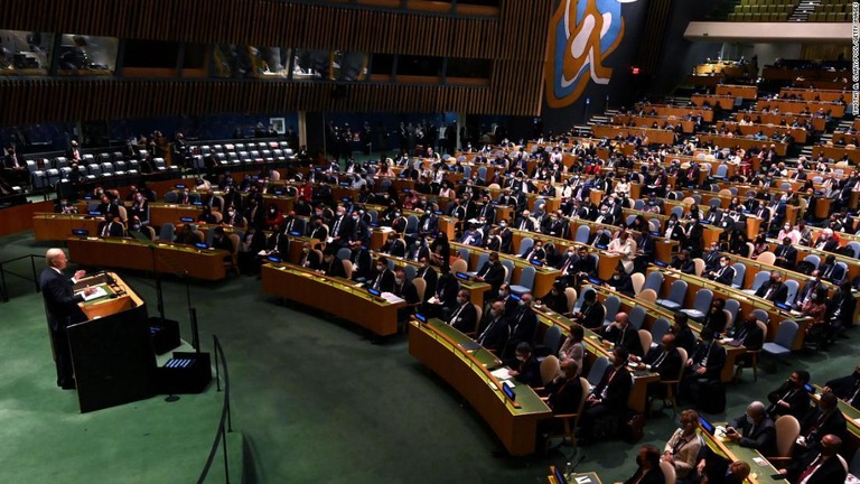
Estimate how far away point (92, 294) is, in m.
7.750
